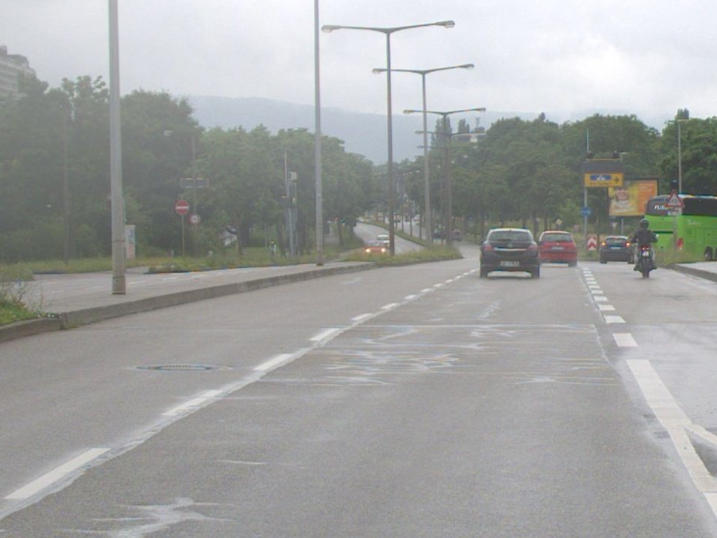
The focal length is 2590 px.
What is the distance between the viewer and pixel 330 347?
92.3ft

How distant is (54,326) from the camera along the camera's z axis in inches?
1245

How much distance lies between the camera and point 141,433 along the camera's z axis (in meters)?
17.4

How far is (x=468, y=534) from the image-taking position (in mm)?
12273

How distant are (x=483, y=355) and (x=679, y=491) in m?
13.1

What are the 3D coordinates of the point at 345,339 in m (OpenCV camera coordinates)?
(-0.15, 0.80, 29.79)

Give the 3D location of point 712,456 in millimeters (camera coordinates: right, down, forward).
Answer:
(2194, 1158, 16010)

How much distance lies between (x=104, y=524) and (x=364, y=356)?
1441cm

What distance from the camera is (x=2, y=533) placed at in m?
11.9

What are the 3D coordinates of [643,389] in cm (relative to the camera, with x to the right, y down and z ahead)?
(249, 104, 2260)

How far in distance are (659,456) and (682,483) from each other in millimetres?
1586

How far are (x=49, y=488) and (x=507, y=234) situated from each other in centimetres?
5880

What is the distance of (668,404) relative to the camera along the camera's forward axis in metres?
20.8

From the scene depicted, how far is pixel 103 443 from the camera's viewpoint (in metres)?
16.5

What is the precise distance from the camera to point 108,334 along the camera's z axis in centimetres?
3055

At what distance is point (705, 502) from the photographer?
13574 millimetres

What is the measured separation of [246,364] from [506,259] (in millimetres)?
47304
